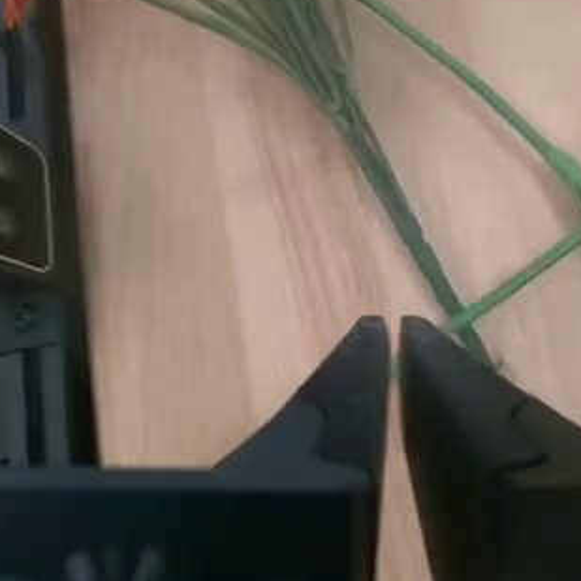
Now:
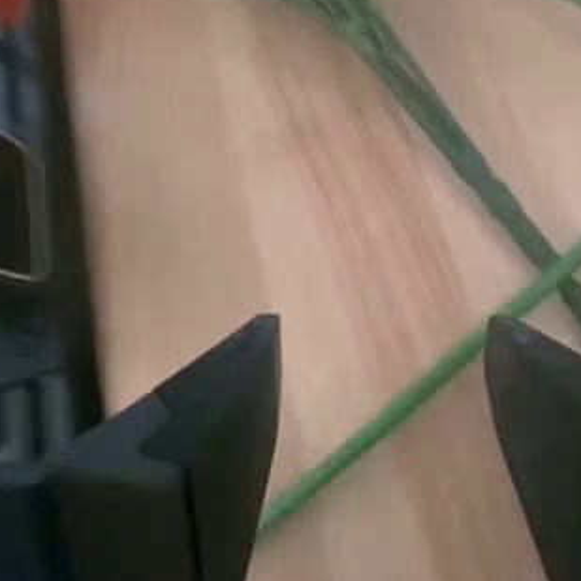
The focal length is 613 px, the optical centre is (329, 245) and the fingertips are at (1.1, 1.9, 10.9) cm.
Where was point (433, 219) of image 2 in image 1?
[375, 265]
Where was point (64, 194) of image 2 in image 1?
[64, 193]
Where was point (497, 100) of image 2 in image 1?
[434, 183]
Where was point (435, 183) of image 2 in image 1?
[380, 237]
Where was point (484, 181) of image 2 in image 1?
[416, 242]
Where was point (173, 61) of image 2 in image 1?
[171, 89]
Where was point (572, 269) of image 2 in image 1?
[471, 319]
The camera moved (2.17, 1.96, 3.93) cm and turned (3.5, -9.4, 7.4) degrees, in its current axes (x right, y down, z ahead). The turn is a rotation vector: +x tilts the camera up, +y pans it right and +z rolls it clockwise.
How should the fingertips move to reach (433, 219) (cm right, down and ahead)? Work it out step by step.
In image 1: (375, 265)
Lens distortion: small
Without the rotation = (375, 265) rotated by (-3.5, 9.4, -7.4) degrees = (483, 291)
Parallax in y = 291 - 219 = 72 px
Pixels from centre = 291 - 245 = 46 px
Depth = (focal length * move down - pixels from centre * move ahead) / parallax = (613 * 1.96 - 46 * 3.93) / 72 = (1201.48 - 180.78) / 72 = 1020.7 / 72 = 14.2 cm
Right of the camera = (x - centre x) * depth / focal length = (433 - 329) * 14.2 / 613 = 2.4 cm
Down from the camera = (y - centre y) * depth / focal length = (219 - 245) * 14.2 / 613 = -0.6 cm
From the fingertips = (right, down, depth) - fingertips = (2.4, -0.6, 14.2) - (1.1, 1.9, 10.9) = (1.3, -2.5, 3.3) cm
Between the fingers? no
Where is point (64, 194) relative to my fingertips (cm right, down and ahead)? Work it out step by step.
In image 1: (64, 193)
Lens distortion: small
Without the rotation = (64, 193) rotated by (-3.5, 9.4, -7.4) degrees = (175, 259)
Parallax in x = 175 - 64 = 111 px
Pixels from centre = 175 - 329 = -154 px
Depth = (focal length * move right - pixels from centre * move ahead) / parallax = (613 * 2.17 - (-154) * 3.93) / 111 = (1330.21 - (-605.22)) / 111 = 1935.43 / 111 = 17.4 cm
Right of the camera = (x - centre x) * depth / focal length = (64 - 329) * 17.4 / 613 = -7.5 cm
Down from the camera = (y - centre y) * depth / focal length = (194 - 245) * 17.4 / 613 = -1.4 cm
From the fingertips = (right, down, depth) - fingertips = (-7.5, -1.4, 17.4) - (1.1, 1.9, 10.9) = (-8.6, -3.3, 6.5) cm
Between the fingers? no
